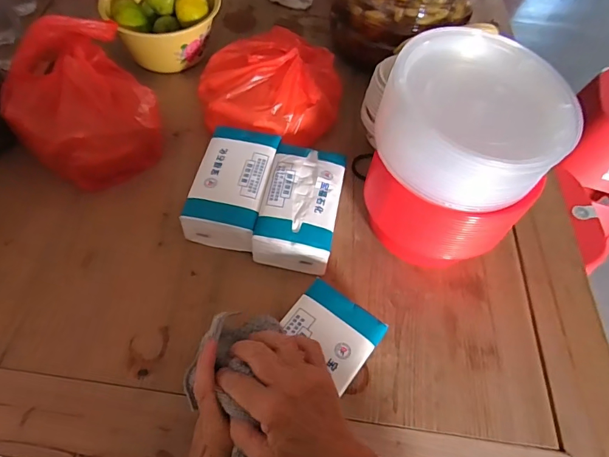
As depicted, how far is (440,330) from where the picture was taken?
47.9 cm

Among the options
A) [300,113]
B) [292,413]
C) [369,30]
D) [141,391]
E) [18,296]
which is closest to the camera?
[292,413]

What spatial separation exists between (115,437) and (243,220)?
261 mm

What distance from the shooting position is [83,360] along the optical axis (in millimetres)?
416

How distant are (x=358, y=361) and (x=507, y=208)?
0.211 metres

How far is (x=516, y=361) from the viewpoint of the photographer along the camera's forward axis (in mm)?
468

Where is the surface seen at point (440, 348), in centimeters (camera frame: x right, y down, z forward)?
(15.1, 13.4, 46.9)

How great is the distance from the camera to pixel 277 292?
493mm

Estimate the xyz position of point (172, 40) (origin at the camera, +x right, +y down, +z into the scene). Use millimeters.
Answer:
(-203, -286, 634)

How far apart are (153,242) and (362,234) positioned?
0.882 feet

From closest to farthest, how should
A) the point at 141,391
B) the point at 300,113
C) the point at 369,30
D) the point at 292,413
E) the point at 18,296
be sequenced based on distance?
the point at 292,413
the point at 141,391
the point at 18,296
the point at 300,113
the point at 369,30

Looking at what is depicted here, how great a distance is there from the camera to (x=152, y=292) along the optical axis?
47.1 centimetres

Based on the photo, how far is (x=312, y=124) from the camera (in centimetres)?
60.1

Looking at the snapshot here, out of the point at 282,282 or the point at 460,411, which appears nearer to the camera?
the point at 460,411

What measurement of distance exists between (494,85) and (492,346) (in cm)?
27.5

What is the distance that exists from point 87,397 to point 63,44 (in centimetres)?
44.8

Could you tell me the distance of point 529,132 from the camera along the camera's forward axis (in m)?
0.402

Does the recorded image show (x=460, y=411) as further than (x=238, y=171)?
No

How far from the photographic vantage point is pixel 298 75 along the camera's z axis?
1.879 ft

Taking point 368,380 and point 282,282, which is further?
point 282,282

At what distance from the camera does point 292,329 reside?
0.405 meters

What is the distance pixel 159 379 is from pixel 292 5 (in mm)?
739

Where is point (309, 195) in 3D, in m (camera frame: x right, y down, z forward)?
(0.005, -0.038, 0.496)
